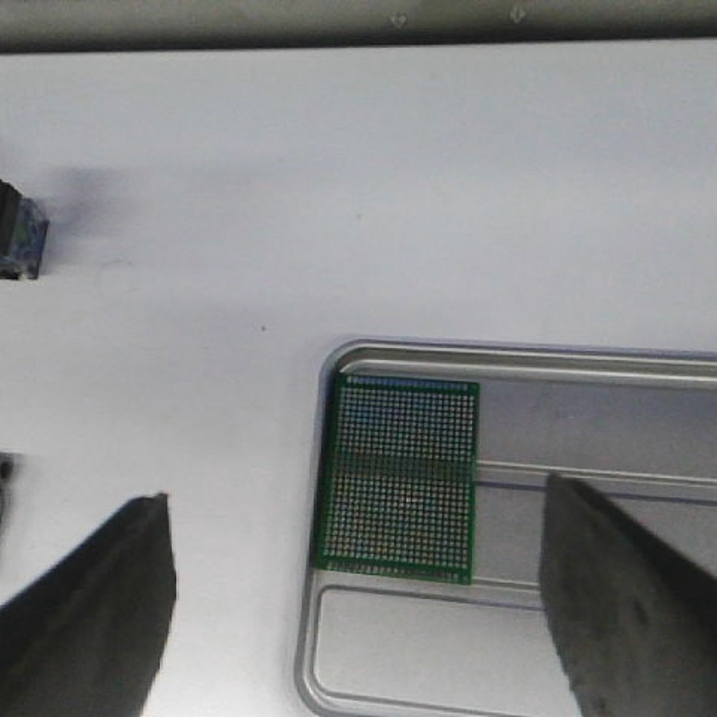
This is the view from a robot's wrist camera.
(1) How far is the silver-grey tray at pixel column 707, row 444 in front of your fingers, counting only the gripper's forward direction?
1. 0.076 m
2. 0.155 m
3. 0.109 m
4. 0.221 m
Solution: 2
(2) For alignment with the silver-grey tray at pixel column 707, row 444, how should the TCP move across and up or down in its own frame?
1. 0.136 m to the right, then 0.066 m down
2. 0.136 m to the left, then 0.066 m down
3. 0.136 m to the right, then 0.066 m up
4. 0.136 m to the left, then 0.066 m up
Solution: 1
